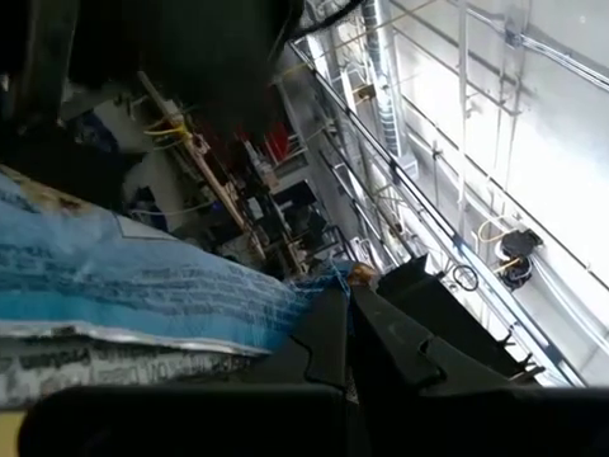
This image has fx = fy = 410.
Please identify which of the spot at [421, 123] and the spot at [265, 371] is nearest the camera. Format: JSON
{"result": "spot at [265, 371]"}
Camera distance of the spot at [530, 79]? Give it in m. Format: JSON
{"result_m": 3.1}
What distance separates the spot at [528, 235] from the camera? Give it in m. Format: JSON
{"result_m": 3.9}
How much distance separates the camera from the spot at [226, 236]? Give it in m. Format: JSON
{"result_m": 4.1}
From the camera, how far is the spot at [501, 113]? Give it in m. Format: JSON
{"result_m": 3.5}
The spot at [226, 236] and the spot at [362, 314]: distance? Give it in m. Format: JSON
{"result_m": 4.1}
